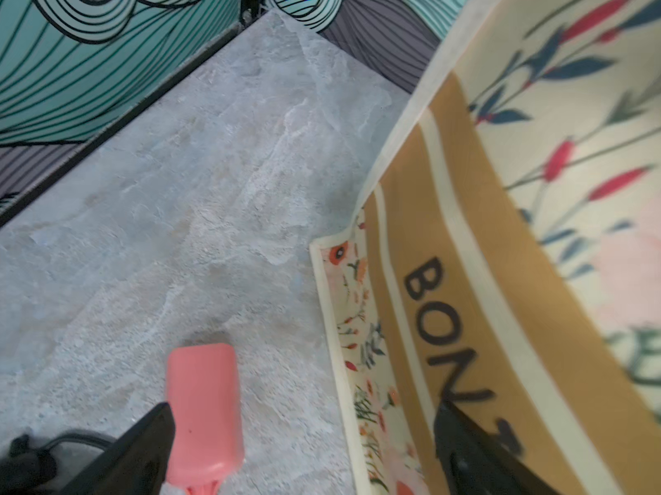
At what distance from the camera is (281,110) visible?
339mm

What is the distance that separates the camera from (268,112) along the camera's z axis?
0.330 metres

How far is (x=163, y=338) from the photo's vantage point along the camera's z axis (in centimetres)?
19.8

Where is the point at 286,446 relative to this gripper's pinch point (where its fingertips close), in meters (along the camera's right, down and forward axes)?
(-0.022, 0.083, 0.106)

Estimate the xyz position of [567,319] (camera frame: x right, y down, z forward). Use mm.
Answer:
(74, 21, 94)

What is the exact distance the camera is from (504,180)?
0.346 ft

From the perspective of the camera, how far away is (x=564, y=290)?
0.095m

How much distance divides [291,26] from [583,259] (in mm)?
468

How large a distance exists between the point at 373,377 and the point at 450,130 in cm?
14.8

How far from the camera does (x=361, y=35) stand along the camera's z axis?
17.31 inches

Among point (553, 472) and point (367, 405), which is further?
point (367, 405)

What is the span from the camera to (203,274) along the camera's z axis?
228mm

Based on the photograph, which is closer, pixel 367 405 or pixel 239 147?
pixel 367 405

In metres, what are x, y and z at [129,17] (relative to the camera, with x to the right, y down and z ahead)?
(-0.205, -0.220, 0.270)

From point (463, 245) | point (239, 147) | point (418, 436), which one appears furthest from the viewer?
point (239, 147)

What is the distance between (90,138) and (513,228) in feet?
1.285

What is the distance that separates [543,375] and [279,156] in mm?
281

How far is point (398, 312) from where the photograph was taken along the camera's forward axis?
0.158 metres

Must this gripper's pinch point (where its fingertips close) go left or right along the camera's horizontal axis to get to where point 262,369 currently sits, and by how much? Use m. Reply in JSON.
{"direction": "left", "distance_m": 0.044}

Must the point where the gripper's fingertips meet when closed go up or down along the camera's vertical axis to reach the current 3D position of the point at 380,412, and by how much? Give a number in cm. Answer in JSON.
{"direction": "down", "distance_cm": 5.0}

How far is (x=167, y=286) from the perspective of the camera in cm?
21.3

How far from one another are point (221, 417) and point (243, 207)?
0.170 metres

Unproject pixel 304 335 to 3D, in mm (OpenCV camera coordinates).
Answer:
(-23, 71, 238)

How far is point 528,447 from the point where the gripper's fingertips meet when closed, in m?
0.080

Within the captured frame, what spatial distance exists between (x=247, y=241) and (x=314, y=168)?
0.389ft

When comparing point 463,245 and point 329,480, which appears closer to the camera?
point 463,245

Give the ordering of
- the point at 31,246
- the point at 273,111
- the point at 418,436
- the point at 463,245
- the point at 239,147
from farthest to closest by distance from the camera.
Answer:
the point at 273,111 > the point at 239,147 > the point at 31,246 > the point at 418,436 > the point at 463,245
